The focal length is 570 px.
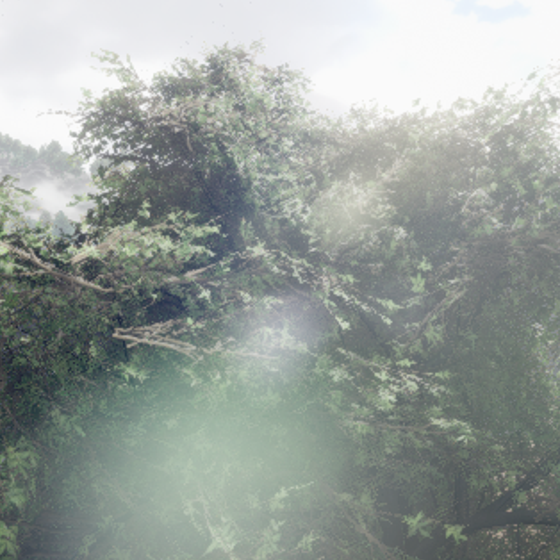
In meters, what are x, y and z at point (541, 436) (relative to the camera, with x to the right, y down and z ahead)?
(1.75, 1.02, 3.70)

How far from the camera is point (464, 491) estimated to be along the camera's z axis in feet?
13.4

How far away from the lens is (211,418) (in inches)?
74.1

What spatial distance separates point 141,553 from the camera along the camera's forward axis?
169 centimetres

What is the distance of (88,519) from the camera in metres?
1.92

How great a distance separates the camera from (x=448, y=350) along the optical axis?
3808 mm

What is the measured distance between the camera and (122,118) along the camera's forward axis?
412cm

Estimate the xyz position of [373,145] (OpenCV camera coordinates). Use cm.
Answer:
(112, -159, 654)

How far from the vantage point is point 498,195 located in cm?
438

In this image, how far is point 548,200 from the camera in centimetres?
329

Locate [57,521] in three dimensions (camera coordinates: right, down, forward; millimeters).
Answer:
(-722, 792, 1967)

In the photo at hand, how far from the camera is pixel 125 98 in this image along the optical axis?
4.16 m
